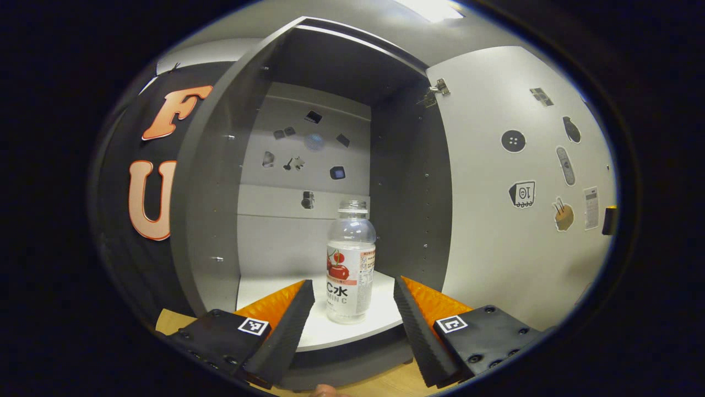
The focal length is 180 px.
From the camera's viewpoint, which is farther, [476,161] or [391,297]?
[391,297]

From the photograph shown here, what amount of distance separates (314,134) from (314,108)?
0.345ft

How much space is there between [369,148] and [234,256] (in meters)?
0.491

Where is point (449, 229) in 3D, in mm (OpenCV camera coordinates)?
(173, 56, 271)

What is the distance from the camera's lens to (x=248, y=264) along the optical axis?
0.327 meters

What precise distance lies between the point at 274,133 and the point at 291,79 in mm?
212

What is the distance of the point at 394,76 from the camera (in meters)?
0.331

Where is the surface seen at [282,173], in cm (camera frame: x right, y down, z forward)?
(-16.2, -7.5, 38.9)

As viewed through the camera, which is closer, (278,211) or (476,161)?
(476,161)

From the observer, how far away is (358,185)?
0.490 meters

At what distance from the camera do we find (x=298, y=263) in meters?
0.387

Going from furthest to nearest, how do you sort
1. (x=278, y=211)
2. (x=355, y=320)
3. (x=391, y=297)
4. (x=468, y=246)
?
(x=278, y=211), (x=391, y=297), (x=468, y=246), (x=355, y=320)

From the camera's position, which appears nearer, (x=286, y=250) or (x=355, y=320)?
(x=355, y=320)

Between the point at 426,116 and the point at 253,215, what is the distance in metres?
0.464

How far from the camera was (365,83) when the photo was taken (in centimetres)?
39.1

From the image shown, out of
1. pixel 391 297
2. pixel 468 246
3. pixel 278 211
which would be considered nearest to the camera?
pixel 468 246

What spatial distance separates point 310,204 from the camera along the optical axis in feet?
1.344

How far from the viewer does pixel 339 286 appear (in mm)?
194

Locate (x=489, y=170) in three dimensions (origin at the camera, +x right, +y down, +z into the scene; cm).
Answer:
(21.5, -5.5, 20.8)

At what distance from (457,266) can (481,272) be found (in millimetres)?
46

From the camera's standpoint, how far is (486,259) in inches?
7.66

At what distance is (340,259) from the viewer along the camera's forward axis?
0.644 feet

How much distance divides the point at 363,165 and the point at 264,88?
1.211 feet
